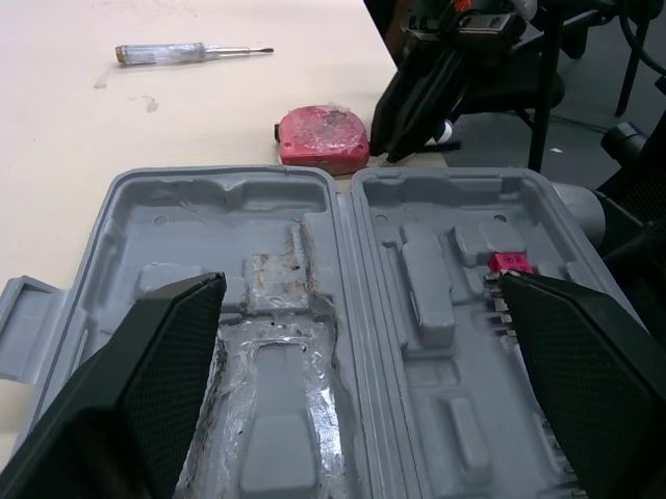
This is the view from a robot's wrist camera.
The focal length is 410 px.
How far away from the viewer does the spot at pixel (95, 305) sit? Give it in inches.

Close to 7.3 inches.

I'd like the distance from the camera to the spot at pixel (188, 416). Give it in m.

I'd say 0.079 meters.

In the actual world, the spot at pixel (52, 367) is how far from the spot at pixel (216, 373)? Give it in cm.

Best guess: 6.3 centimeters.

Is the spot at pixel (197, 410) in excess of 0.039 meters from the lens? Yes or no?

Yes

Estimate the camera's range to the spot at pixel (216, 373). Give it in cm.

Approximately 17.0 centimeters.

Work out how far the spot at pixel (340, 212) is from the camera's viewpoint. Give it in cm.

The depth is 22.6 centimeters.

